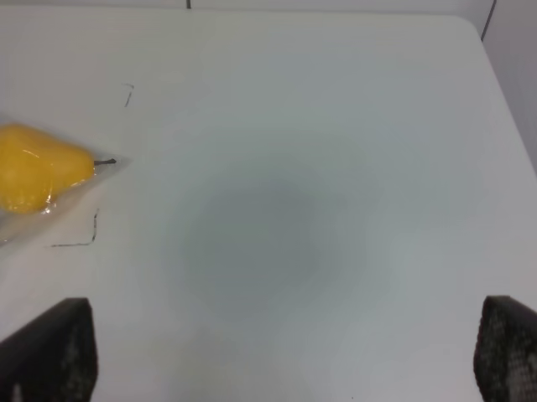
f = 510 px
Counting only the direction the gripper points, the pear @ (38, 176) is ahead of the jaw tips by 31.2cm.
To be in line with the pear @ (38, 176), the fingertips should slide 18.7cm to the left.
